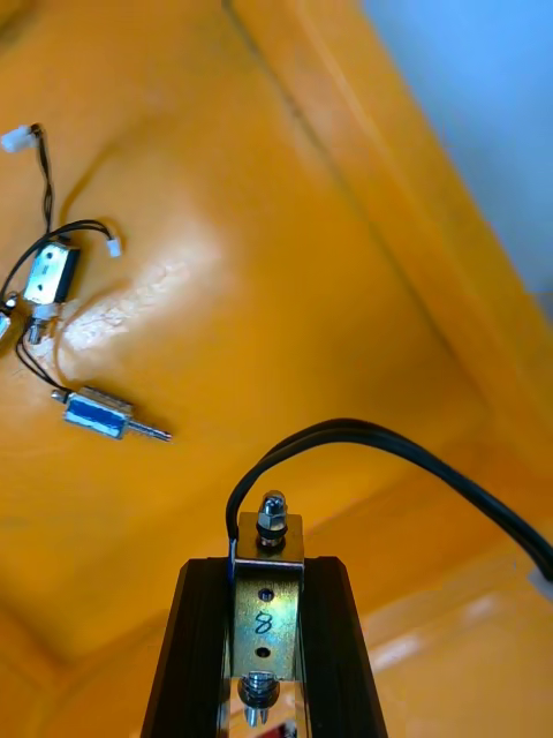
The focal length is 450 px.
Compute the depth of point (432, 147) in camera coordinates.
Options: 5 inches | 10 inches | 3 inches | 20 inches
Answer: 5 inches
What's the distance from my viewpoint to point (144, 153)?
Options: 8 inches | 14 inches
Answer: 8 inches
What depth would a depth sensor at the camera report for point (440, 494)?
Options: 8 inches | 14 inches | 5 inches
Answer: 8 inches
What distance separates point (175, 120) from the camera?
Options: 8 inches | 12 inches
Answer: 8 inches
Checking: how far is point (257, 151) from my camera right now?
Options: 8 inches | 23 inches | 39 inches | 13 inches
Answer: 8 inches
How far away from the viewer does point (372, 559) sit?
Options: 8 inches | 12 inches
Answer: 8 inches
